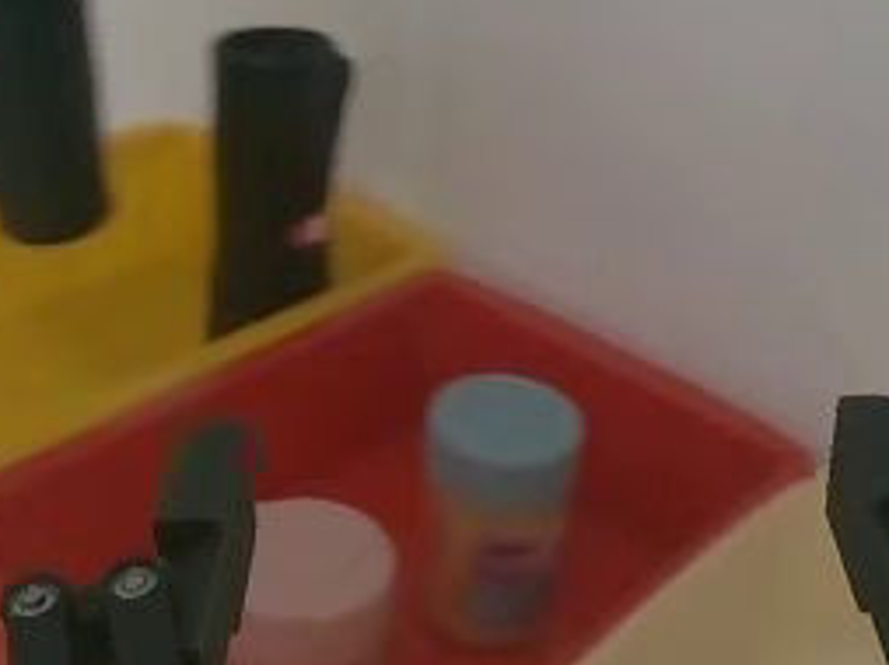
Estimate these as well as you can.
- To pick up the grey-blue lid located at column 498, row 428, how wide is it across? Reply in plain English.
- It measures about 1.9 in.
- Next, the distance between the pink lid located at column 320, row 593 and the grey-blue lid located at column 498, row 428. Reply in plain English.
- Roughly 3.8 in in a straight line.
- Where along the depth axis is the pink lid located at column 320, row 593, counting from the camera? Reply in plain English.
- About 14.3 in from the camera.
